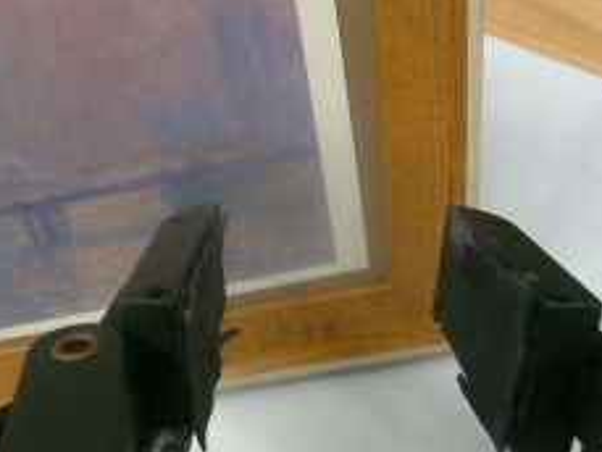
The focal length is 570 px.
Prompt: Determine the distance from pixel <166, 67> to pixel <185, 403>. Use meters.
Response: Around 0.100 meters, point to point.

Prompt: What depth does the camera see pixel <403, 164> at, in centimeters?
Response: The camera is 16.6 centimeters from pixel <403, 164>.

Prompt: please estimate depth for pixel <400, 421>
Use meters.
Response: Approximately 0.200 meters.

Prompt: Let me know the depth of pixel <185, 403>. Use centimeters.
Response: It's 7.6 centimeters away.

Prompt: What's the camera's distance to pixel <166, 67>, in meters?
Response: Roughly 0.149 meters.

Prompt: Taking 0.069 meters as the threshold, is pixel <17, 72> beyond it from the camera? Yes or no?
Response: yes

